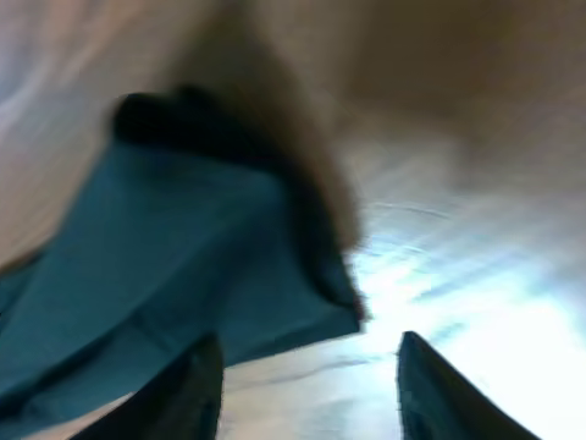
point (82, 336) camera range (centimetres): 18.7
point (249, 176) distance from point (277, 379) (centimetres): 10.1
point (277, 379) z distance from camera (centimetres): 18.4
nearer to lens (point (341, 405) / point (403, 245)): point (403, 245)
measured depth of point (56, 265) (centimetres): 16.5
